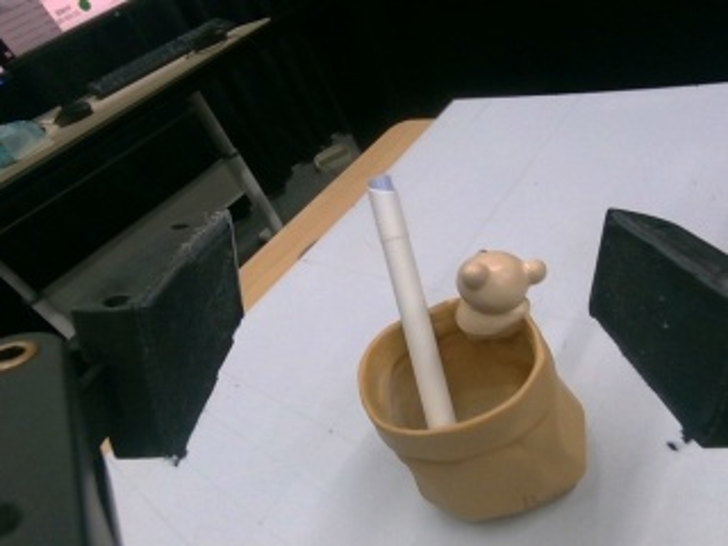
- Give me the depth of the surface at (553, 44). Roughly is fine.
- 965 mm.
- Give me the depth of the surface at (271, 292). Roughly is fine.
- 426 mm.
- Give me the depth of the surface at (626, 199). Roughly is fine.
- 338 mm.
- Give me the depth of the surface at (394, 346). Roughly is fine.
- 221 mm.
